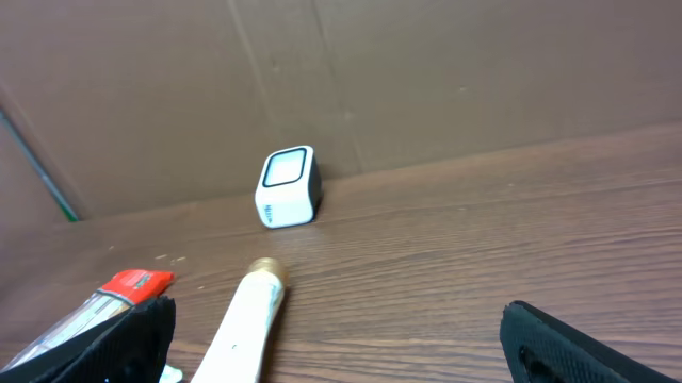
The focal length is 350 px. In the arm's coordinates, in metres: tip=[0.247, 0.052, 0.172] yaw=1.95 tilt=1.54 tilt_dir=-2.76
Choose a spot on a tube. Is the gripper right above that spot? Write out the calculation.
Tube: pixel (245, 326)
Spot straight below the gripper: below the picture
Offset right in the picture ≈ -0.134 m
Offset up in the picture ≈ 0.161 m
Picture right, in the arm's axes = (cos(yaw), sin(yaw)) = (cos(1.95), sin(1.95)) = (-0.370, 0.929)
Picture up, in the arm's axes = (-sin(yaw), cos(yaw)) = (-0.929, -0.370)
Move = offset right × picture right + offset up × picture up = -0.134 × (-0.370, 0.929) + 0.161 × (-0.929, -0.370) = (-0.100, -0.184) m
Target = tip + move = (0.247, 0.052) + (-0.100, -0.184) = (0.147, -0.132) m
Distance to move = √((-0.100)² + (-0.184)²) = 0.209 m
Lined up (within 0.02 m)? 0.209 ≥ 0.02, so no
